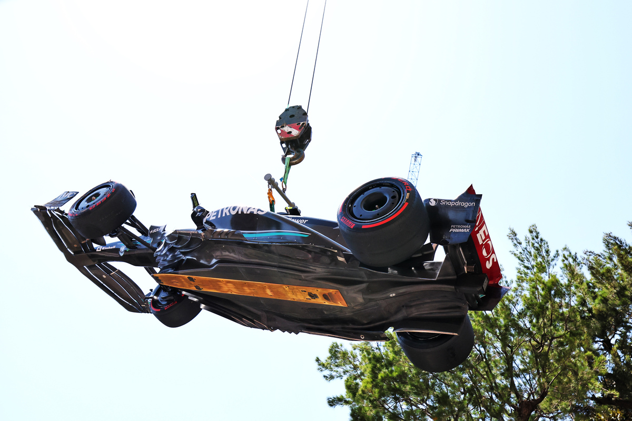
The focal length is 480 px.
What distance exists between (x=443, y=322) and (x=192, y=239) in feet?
11.0

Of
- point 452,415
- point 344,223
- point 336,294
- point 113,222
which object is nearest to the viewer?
point 344,223

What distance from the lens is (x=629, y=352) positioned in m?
11.6

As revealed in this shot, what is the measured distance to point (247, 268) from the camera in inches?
231

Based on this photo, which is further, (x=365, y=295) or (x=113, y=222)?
(x=113, y=222)

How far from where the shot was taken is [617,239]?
12.9 m

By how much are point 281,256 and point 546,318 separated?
7.54m

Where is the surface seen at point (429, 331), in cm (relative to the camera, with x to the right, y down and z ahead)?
(121, 130, 515)

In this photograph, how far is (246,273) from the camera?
5.90 meters

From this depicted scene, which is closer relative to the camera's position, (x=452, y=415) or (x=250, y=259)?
(x=250, y=259)

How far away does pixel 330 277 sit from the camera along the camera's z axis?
215 inches

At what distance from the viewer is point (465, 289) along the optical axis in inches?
193

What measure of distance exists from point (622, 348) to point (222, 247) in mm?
10800

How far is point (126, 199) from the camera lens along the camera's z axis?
6.93m

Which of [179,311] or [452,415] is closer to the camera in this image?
[179,311]

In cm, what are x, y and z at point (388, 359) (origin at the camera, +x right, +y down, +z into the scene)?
(170, 348, 1123)

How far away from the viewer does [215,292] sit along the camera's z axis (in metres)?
6.45

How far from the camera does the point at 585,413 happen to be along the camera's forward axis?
9.75m

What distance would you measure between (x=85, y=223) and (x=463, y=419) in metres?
8.01

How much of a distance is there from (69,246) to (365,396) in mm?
6744

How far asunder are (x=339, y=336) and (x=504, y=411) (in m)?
6.08

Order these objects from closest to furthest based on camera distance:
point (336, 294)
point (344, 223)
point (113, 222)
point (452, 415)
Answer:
point (344, 223)
point (336, 294)
point (113, 222)
point (452, 415)

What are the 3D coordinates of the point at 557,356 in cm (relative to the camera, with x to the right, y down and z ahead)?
(494, 299, 986)
